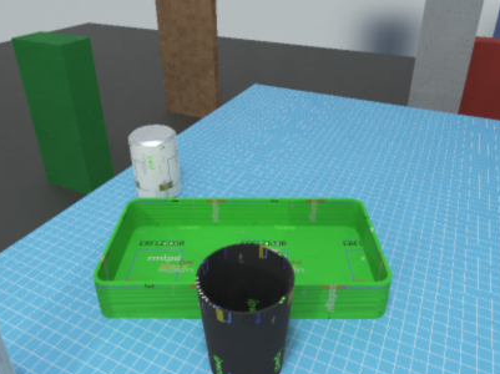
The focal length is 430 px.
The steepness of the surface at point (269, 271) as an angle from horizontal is 86 deg.
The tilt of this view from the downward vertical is 58 deg.
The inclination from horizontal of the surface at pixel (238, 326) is 87 deg.
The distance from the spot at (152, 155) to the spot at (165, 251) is 152 mm.
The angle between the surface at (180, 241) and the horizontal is 0 deg.
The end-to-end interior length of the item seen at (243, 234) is 327 mm.
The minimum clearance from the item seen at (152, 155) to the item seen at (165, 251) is 60 mm.
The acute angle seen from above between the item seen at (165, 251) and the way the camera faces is 89 deg.
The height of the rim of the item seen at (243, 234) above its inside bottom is 48 mm.
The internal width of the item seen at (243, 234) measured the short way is 162 mm.
